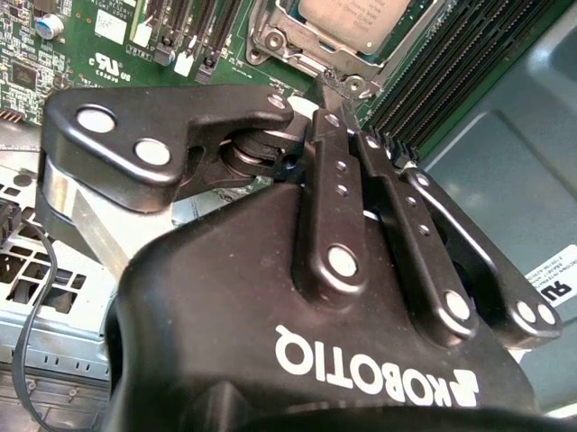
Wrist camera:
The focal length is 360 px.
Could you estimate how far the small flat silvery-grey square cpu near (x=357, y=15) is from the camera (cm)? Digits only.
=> 15.9
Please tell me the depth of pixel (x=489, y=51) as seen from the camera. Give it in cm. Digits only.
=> 17.7
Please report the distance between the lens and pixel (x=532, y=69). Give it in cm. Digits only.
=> 17.4
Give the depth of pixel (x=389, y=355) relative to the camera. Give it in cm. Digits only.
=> 6.0
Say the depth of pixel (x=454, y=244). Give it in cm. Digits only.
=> 10.0
